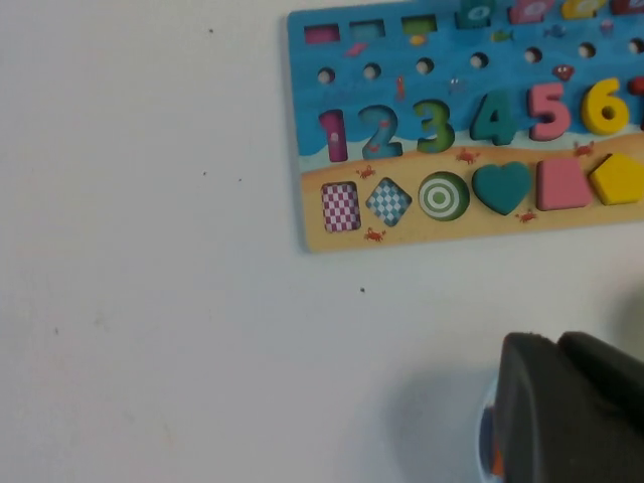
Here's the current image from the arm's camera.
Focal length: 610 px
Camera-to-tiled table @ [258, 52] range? I can't spot any tiled table.
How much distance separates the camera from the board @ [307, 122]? It's roughly 42.1 cm from the lens.
